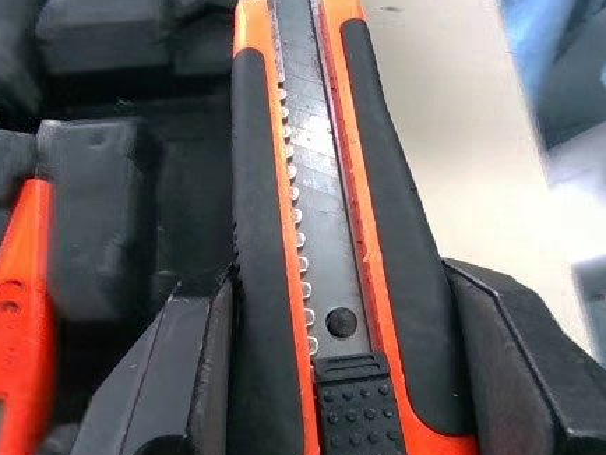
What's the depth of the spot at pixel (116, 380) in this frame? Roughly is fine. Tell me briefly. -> Seen from the camera, the spot at pixel (116, 380) lies at a depth of 6 cm.
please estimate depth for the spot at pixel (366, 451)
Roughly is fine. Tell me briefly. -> The spot at pixel (366, 451) appears at a camera distance of 7 cm.
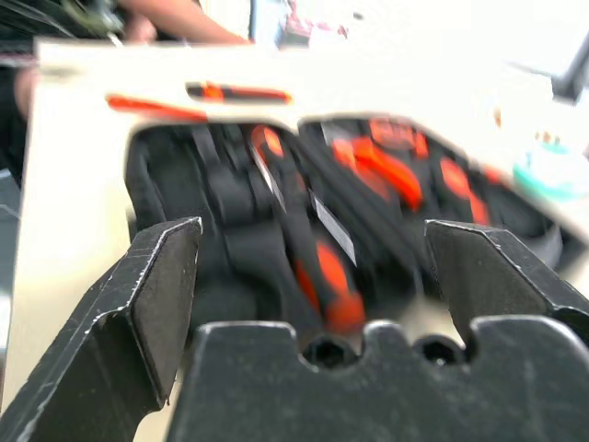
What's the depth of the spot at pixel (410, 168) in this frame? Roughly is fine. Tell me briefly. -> Seen from the camera, the spot at pixel (410, 168) lies at a depth of 31 cm.
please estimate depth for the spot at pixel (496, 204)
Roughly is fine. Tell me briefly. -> The spot at pixel (496, 204) appears at a camera distance of 29 cm.
